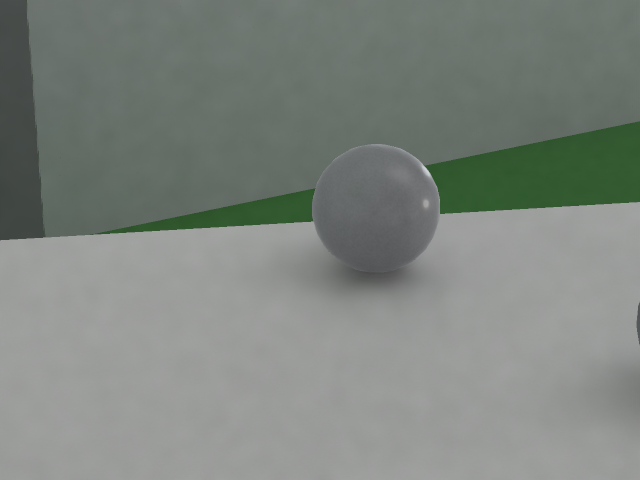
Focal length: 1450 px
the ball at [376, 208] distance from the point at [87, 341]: 100mm.
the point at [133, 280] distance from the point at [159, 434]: 100mm.
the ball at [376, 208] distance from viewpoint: 464mm.
